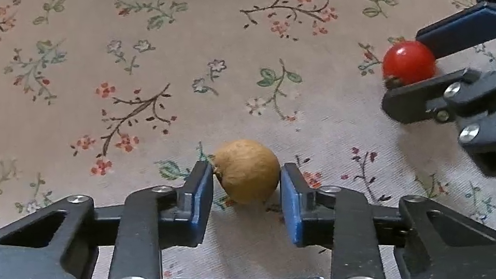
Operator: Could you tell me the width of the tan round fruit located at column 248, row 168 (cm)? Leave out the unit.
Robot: 2.5
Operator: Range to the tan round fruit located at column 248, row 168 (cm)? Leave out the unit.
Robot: 15.2
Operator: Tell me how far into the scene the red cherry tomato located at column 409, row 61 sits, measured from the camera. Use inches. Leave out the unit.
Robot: 6.9
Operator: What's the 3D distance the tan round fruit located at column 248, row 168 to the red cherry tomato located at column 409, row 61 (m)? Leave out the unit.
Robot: 0.092
